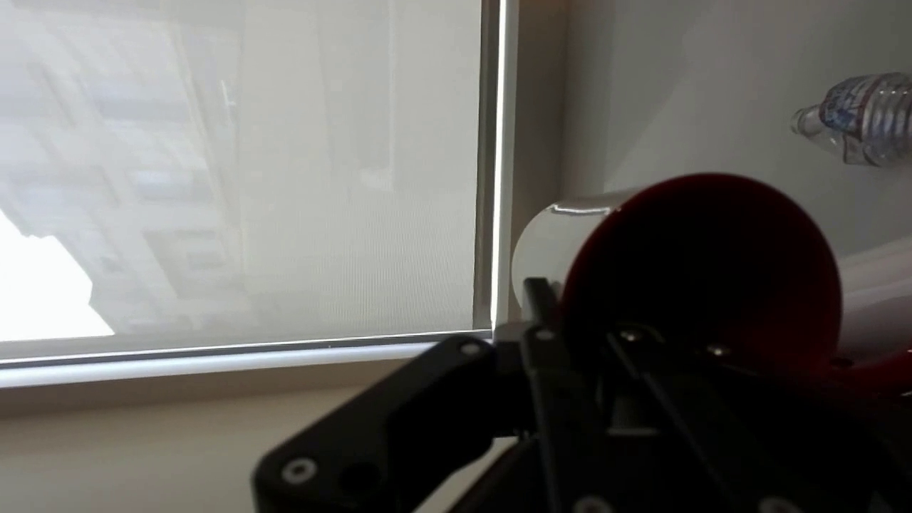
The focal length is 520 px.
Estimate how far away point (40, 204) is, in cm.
104.1
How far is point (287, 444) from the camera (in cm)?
9.1
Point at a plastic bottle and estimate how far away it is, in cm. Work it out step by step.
Location: (856, 123)
Edge pixels: (851, 78), (851, 163)
Apparent span = 163 − 78 = 85 px
Physical span ≈ 7.1 cm
Distance from the camera = focal length × physical span / apparent span = 520 × 7.1 / 85 = 43.4 cm
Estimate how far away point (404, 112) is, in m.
1.08
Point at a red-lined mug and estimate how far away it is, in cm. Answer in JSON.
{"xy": [742, 301], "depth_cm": 18.5}
